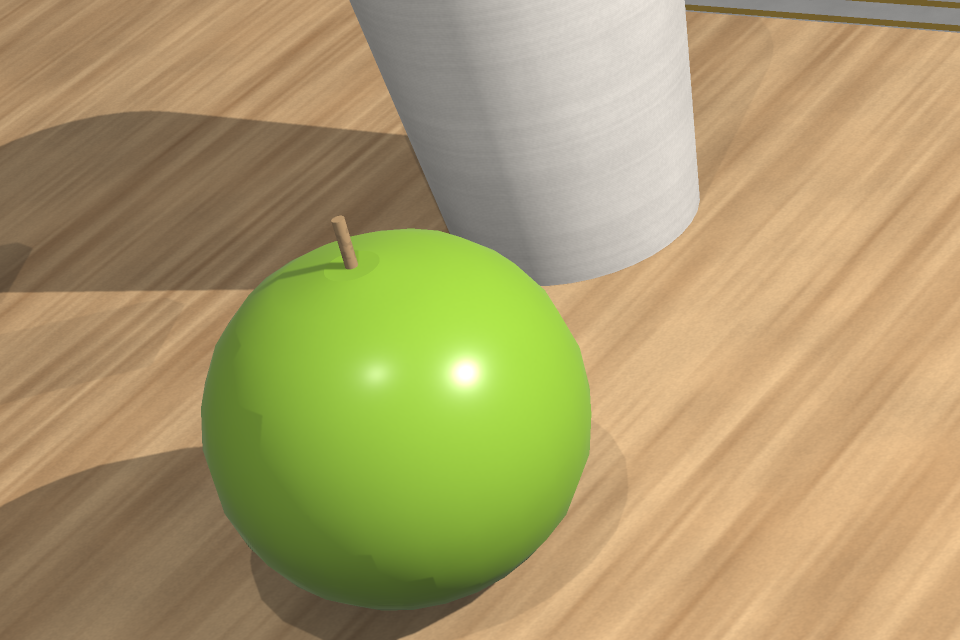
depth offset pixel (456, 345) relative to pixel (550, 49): -9cm
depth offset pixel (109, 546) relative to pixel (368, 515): 8cm
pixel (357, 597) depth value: 52cm
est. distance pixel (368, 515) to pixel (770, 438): 10cm
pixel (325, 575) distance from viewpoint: 51cm
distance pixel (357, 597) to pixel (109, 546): 9cm
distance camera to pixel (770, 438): 56cm
